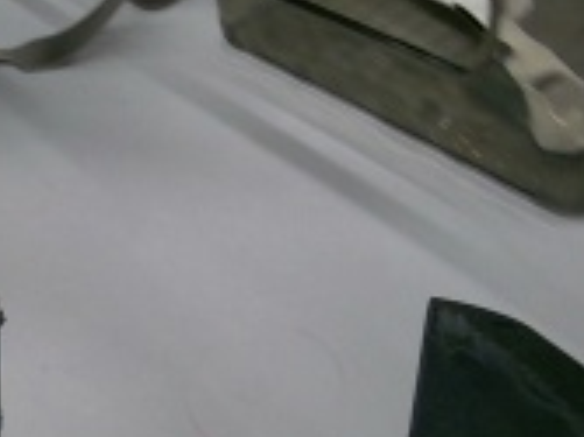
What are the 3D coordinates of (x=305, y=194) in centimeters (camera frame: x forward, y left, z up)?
(23.5, -0.3, 0.7)

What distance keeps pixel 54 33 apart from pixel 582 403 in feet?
0.935

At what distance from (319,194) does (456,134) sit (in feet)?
0.133

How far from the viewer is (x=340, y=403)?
0.184 m

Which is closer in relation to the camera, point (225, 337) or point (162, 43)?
point (225, 337)

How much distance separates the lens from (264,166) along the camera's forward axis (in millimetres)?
245

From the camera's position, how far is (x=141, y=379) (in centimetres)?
19.2

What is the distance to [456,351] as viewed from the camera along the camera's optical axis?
95mm

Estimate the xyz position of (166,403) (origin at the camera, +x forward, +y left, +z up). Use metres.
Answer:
(0.187, 0.032, -0.047)

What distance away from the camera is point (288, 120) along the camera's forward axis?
0.259m

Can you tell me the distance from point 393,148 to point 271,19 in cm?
6.1

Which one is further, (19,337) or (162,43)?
(162,43)

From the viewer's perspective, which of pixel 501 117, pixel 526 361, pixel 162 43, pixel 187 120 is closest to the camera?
pixel 526 361

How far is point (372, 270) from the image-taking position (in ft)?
0.695

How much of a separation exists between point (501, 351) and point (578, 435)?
15 millimetres

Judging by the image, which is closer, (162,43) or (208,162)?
(208,162)

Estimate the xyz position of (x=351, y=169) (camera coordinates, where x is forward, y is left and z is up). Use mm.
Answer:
(240, -16, 14)

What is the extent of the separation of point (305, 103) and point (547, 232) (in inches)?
3.49

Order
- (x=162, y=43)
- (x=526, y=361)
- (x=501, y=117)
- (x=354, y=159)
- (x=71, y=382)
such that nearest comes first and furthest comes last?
(x=526, y=361) < (x=71, y=382) < (x=501, y=117) < (x=354, y=159) < (x=162, y=43)

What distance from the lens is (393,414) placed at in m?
0.181

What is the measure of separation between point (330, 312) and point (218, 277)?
1.31 inches

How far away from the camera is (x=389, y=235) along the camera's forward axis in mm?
220

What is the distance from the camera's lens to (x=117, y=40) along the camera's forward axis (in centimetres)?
30.5
